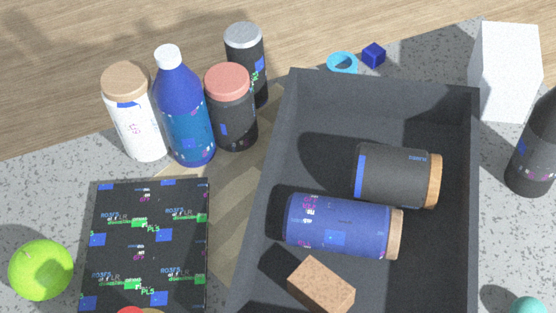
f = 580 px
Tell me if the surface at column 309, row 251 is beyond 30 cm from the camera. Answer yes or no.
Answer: yes
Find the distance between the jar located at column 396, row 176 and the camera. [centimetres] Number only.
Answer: 70
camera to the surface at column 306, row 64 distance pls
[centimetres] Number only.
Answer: 187
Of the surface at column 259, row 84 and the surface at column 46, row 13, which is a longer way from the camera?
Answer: surface at column 46, row 13
